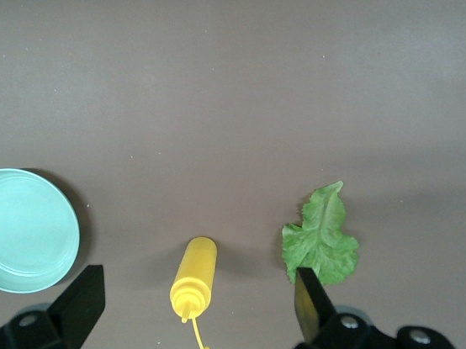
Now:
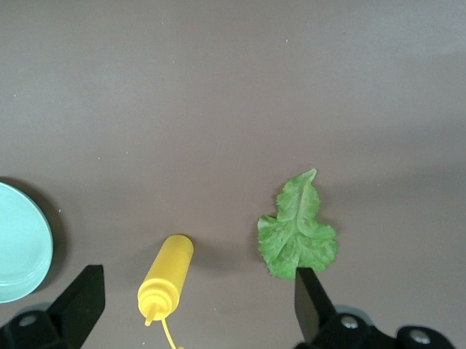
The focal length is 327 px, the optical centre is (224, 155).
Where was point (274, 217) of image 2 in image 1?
[299, 225]
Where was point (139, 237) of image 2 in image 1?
[164, 237]
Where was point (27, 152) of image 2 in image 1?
[61, 146]
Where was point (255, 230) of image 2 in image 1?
[279, 237]
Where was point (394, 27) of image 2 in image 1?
[426, 51]
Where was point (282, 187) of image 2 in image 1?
[308, 197]
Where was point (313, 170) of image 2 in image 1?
[339, 182]
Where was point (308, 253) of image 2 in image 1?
[329, 263]
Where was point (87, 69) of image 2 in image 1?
[128, 69]
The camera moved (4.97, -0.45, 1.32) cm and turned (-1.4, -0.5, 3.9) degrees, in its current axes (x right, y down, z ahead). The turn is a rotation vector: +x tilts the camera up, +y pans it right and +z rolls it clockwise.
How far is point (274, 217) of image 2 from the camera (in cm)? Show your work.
In image 1: (299, 225)
Lens distortion: small
Corrected for the turn = (299, 225) rotated by (1.4, 0.5, -3.9) degrees = (306, 211)
Shift in x = 306 - 274 = 32 px
Pixels from centre = 306 - 224 = 82 px
Depth = (focal length · move right - pixels from centre · move ahead) / shift = (327 · 4.97 - 82 · 1.32) / 32 = (1625.19 - 108.24) / 32 = 1516.95 / 32 = 47.4 cm
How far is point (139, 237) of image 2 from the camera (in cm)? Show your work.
In image 1: (164, 237)
Lens distortion: small
Corrected for the turn = (164, 237) rotated by (1.4, 0.5, -3.9) degrees = (173, 232)
Shift in x = 173 - 139 = 34 px
Pixels from centre = 173 - 224 = -51 px
Depth = (focal length · move right - pixels from centre · move ahead) / shift = (327 · 4.97 - (-51) · 1.32) / 34 = (1625.19 - (-67.32)) / 34 = 1692.51 / 34 = 49.8 cm
